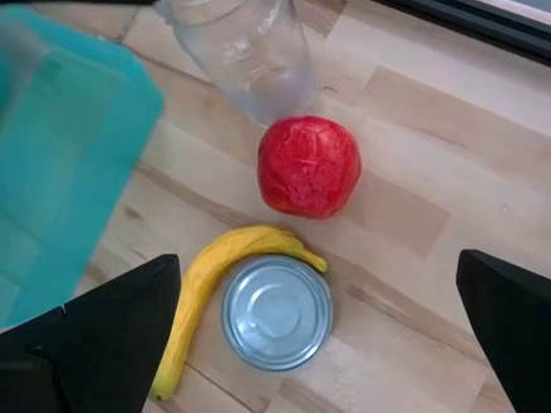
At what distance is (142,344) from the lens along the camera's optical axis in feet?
0.280

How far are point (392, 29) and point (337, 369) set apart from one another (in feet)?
0.961

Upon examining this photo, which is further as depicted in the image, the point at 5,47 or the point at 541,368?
the point at 5,47

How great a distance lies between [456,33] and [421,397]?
0.297 m

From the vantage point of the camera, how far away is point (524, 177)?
0.307 m

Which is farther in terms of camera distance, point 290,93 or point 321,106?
point 321,106

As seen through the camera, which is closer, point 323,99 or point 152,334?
point 152,334

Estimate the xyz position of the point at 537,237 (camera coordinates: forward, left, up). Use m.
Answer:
(0.298, -0.198, -0.024)

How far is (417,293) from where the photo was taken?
31.5 centimetres

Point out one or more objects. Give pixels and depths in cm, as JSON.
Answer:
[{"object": "red apple", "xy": [308, 166], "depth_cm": 27.6}, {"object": "yellow banana", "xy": [195, 283], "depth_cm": 32.7}, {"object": "silver can", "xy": [276, 311], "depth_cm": 31.2}]

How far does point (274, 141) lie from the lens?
29.0 centimetres

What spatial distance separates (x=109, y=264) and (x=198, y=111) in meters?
0.167

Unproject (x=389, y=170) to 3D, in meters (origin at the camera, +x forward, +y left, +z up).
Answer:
(0.335, -0.095, 0.030)

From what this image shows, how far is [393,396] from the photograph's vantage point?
0.307 metres

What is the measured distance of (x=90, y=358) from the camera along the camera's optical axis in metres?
0.068

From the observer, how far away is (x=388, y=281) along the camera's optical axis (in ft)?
1.056

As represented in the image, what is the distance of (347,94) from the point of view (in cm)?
35.6

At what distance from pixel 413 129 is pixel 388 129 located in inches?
0.81
